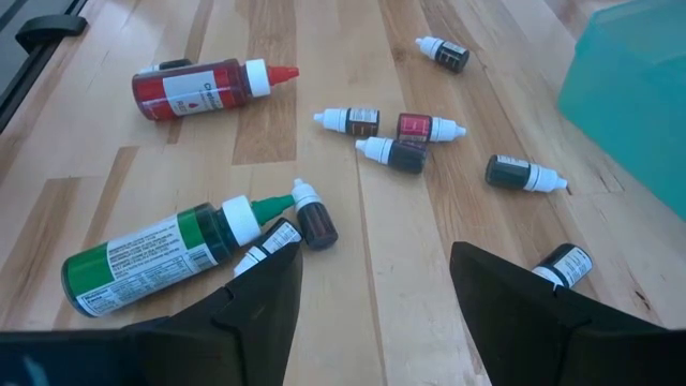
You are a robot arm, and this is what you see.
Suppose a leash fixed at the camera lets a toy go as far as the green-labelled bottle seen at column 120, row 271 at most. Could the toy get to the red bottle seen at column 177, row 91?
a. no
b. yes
a
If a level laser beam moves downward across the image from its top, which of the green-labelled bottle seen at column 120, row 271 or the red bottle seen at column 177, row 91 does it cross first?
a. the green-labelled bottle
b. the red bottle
b
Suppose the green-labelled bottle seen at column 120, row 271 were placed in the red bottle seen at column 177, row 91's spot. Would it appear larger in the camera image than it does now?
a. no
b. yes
a
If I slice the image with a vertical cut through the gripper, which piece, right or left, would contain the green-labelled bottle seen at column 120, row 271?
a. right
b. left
b
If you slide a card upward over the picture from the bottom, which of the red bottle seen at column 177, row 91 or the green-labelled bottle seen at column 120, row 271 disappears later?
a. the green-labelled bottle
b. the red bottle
b
